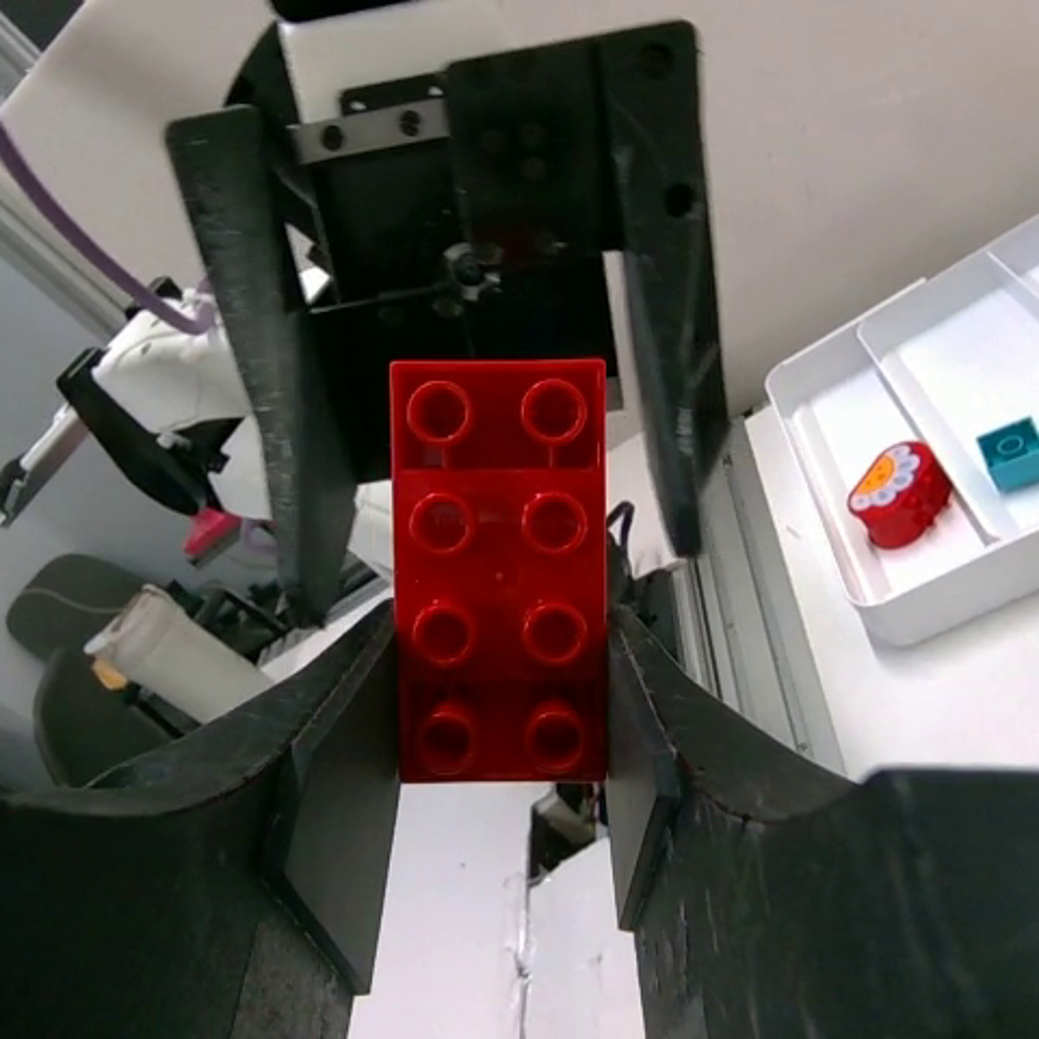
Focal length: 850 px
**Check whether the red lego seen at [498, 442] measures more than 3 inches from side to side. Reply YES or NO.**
NO

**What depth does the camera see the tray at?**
Estimated at 22.9 inches.

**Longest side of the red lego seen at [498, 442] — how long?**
It's about 2.4 inches long.

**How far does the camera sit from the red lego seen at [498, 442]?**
Close to 4.9 inches.

